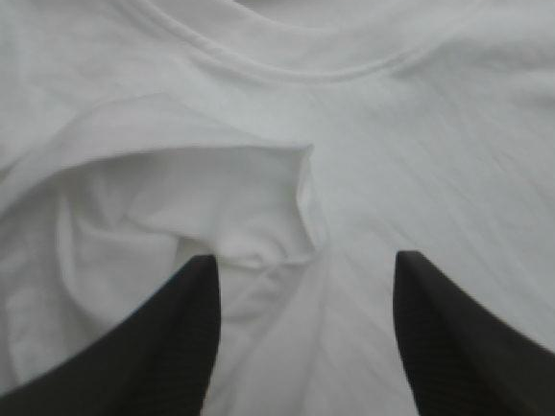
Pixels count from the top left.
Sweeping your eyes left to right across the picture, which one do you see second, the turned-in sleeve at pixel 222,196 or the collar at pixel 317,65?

the collar

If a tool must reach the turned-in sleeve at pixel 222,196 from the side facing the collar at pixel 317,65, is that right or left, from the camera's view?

right

